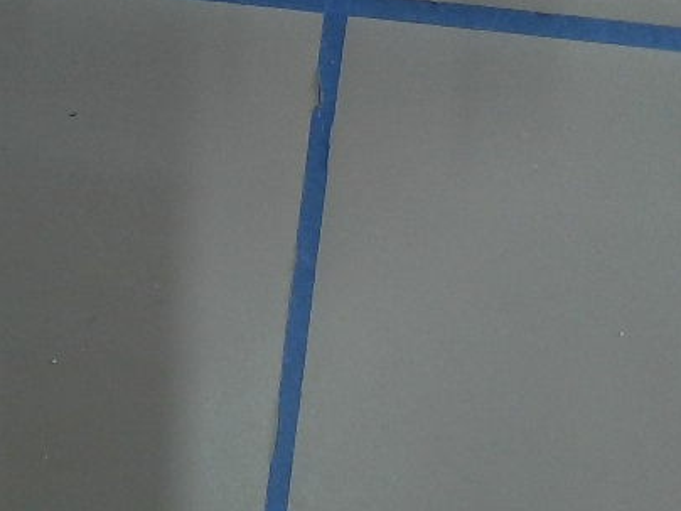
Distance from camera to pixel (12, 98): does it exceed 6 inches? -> Yes.
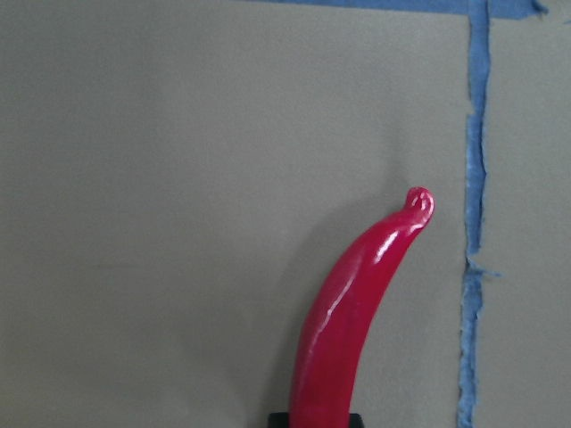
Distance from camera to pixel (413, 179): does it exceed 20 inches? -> No.
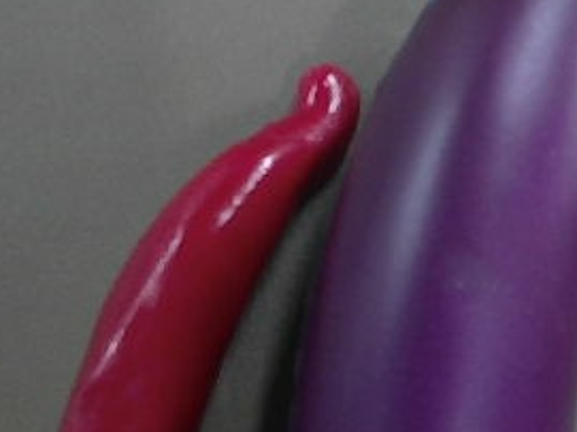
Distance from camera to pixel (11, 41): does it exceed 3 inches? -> Yes.
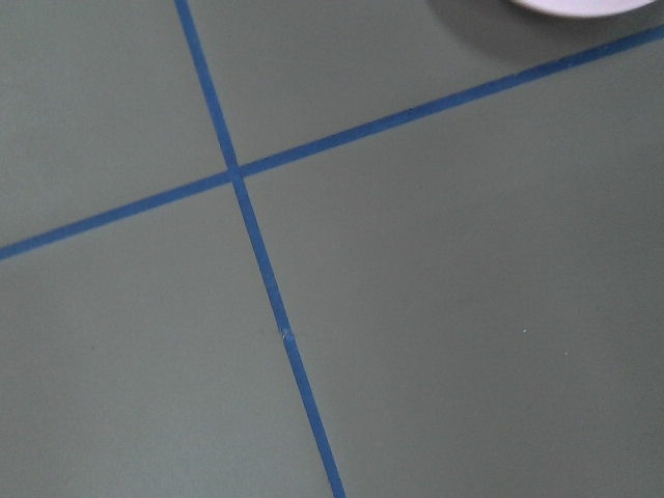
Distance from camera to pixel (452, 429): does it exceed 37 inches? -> No.
